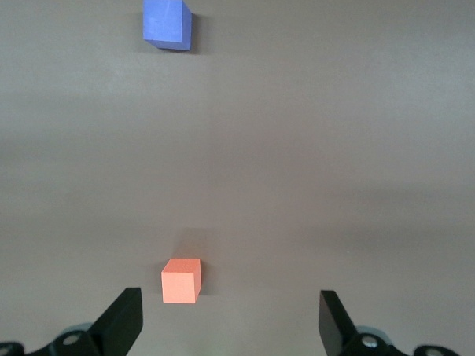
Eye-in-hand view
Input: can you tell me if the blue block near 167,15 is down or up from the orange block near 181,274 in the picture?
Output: up
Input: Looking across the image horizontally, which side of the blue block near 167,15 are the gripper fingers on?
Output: right
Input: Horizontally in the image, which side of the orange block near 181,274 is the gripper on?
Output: right
